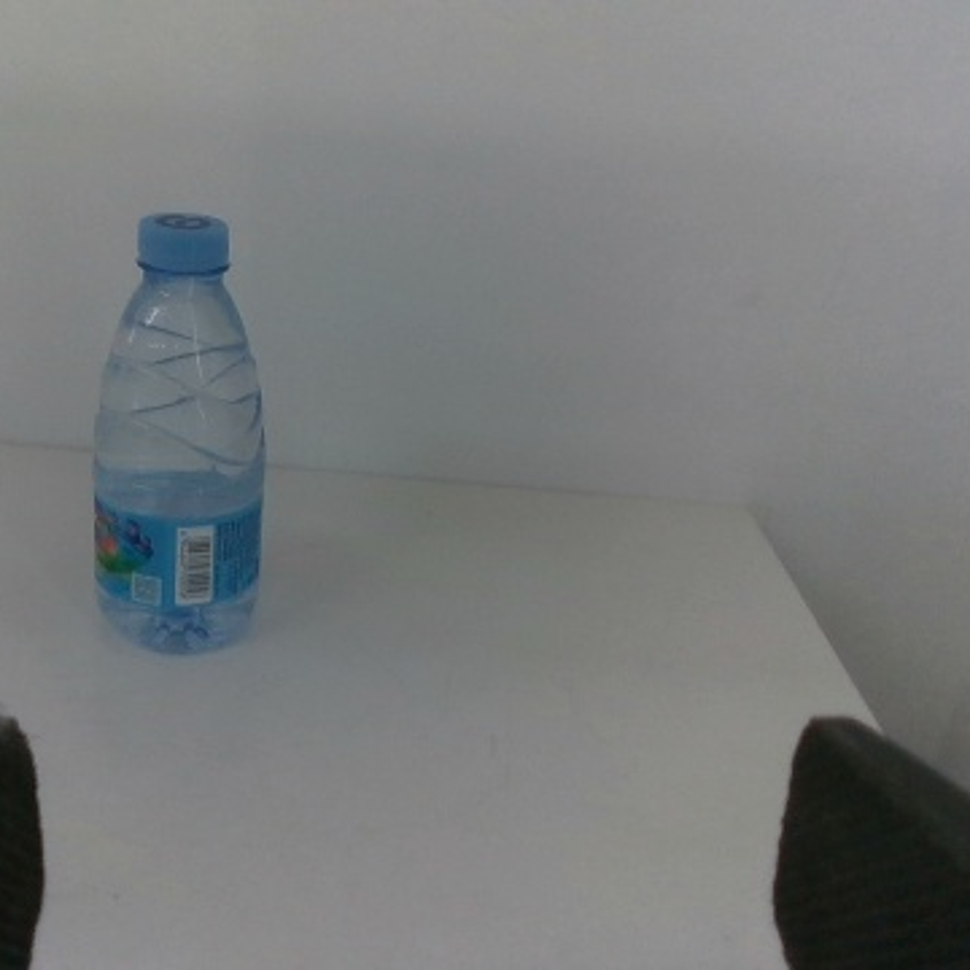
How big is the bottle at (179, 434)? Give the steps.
Actual size: about 16.9 cm
Edges: (179, 214), (179, 653)
Size in the image = 653 - 214 = 439 px
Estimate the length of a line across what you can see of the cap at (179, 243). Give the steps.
Actual size: about 3.1 cm
Edges: (138, 243), (227, 243)
Size in the image = 227 - 138 = 89 px
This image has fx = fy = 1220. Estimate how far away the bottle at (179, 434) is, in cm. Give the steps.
Depth = focal length * actual size / size in the image = 1220 * 16.9 / 439 = 47.0 cm
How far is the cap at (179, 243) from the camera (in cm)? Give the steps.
Depth = focal length * actual size / size in the image = 1220 * 3.1 / 89 = 42.5 cm
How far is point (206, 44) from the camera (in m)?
0.570
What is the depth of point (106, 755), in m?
0.418
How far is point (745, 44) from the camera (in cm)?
56.6
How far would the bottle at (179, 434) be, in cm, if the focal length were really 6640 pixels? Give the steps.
Depth = focal length * actual size / size in the image = 6640 * 16.9 / 439 = 255.6 cm
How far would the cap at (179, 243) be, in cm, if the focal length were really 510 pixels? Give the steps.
Depth = focal length * actual size / size in the image = 510 * 3.1 / 89 = 17.8 cm
